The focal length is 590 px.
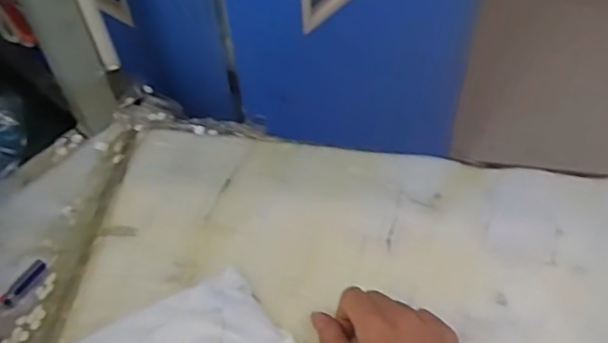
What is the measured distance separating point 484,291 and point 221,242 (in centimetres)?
24.6

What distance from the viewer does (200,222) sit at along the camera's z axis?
0.571 m

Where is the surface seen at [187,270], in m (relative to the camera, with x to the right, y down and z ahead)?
(-0.111, 0.095, 0.544)

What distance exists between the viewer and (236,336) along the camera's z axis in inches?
19.04

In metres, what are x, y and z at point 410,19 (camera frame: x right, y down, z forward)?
(0.160, -0.225, 0.930)

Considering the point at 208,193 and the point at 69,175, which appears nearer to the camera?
the point at 208,193

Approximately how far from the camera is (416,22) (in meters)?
0.948

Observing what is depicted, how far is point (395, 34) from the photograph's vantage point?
2.963 feet

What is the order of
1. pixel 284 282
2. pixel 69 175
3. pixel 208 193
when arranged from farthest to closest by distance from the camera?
pixel 69 175 > pixel 208 193 > pixel 284 282

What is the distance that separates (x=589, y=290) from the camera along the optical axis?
0.530 meters

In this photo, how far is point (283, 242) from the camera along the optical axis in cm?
55.0

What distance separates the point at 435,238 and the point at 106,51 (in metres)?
0.404

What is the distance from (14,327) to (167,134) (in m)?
0.253

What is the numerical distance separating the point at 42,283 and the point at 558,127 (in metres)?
1.755

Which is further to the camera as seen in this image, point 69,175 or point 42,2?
point 69,175

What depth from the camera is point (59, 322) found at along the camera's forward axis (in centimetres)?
51.5

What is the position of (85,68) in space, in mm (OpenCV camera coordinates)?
(-235, -108, 635)

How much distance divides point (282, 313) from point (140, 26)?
1.477 feet

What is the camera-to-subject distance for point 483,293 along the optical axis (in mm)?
528

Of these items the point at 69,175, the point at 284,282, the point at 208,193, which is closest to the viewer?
the point at 284,282

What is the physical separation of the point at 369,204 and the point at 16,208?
391 millimetres

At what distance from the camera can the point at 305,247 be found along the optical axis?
54.6 centimetres
